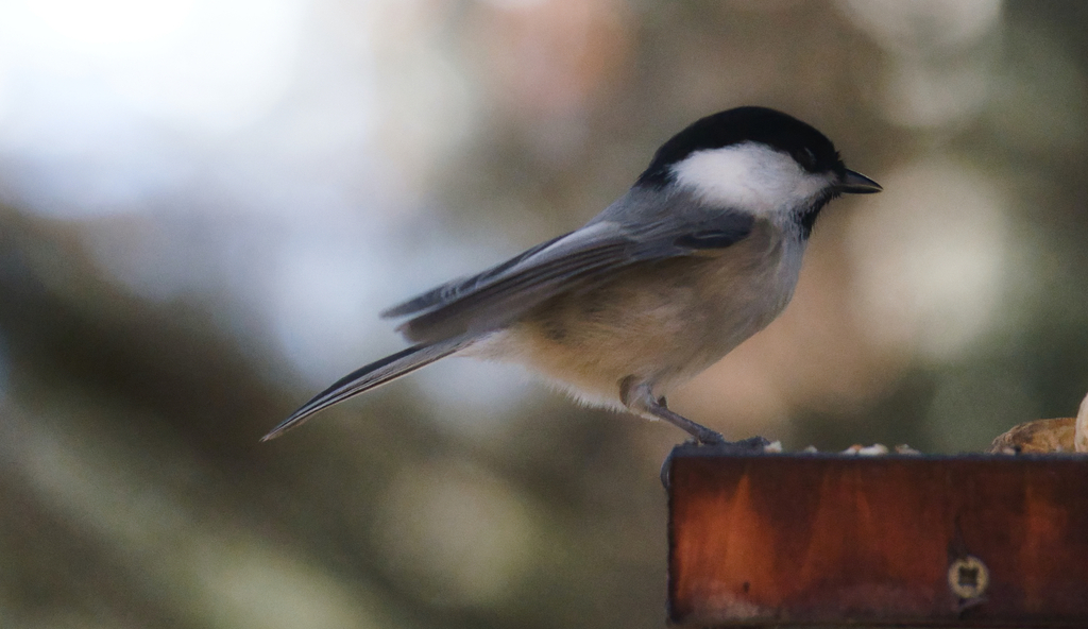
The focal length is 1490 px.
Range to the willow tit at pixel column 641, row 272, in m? 0.268 m
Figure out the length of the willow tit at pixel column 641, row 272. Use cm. 11.7 cm
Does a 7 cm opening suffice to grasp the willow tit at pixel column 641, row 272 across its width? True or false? true
